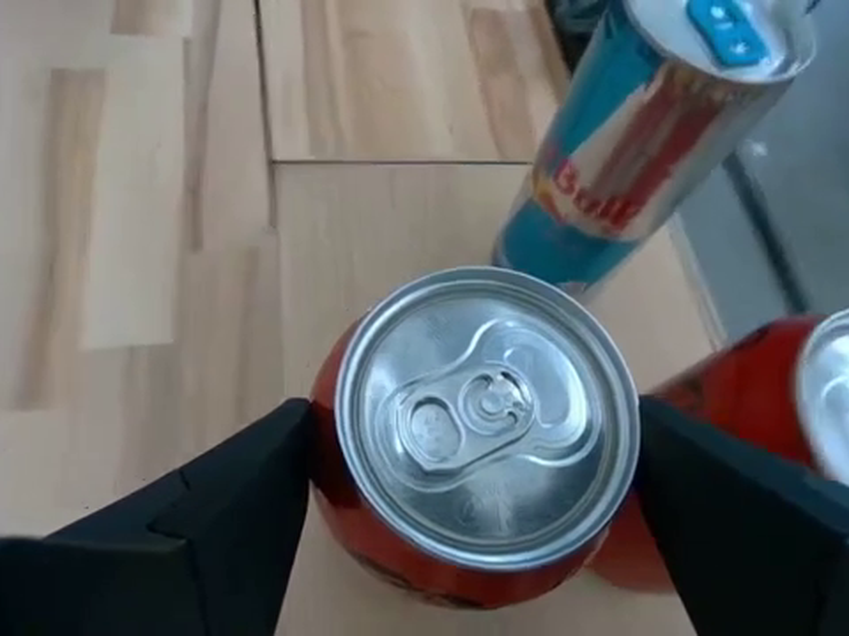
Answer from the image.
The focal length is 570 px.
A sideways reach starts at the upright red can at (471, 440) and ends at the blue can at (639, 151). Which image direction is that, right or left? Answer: right
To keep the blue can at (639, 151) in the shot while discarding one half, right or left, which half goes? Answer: left
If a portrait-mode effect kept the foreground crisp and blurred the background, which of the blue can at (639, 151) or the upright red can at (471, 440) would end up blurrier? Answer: the blue can
